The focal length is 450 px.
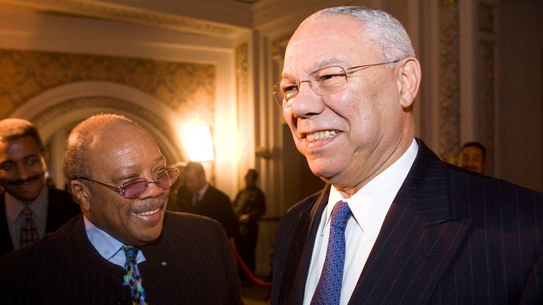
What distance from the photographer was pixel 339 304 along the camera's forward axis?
3.69ft

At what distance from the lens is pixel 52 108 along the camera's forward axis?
6.61 meters

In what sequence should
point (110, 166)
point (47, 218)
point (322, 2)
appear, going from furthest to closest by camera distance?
point (322, 2)
point (47, 218)
point (110, 166)

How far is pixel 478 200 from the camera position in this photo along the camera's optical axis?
3.43ft

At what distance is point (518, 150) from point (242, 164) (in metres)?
4.19

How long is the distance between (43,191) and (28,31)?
15.9 feet

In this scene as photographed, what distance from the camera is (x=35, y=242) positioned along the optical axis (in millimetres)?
1719

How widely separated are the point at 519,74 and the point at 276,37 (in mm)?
3478

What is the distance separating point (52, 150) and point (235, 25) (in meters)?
4.54

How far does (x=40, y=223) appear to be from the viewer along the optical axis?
8.17 ft

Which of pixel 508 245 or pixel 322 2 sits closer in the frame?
pixel 508 245

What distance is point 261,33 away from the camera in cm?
730

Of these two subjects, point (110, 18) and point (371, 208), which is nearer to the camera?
point (371, 208)

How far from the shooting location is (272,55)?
7066 millimetres

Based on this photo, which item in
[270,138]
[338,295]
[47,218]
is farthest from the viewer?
[270,138]

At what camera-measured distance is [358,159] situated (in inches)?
45.1

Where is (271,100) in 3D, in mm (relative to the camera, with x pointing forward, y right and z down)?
(7141, 4, -827)

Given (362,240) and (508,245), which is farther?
(362,240)

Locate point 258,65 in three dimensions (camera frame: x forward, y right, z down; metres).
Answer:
(7.45, -0.22, -1.44)

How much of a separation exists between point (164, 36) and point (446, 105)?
4.69 metres

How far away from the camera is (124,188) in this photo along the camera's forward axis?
1.60m

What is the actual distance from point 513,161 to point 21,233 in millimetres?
4571

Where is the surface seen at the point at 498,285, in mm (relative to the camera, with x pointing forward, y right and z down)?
(932, 469, 275)
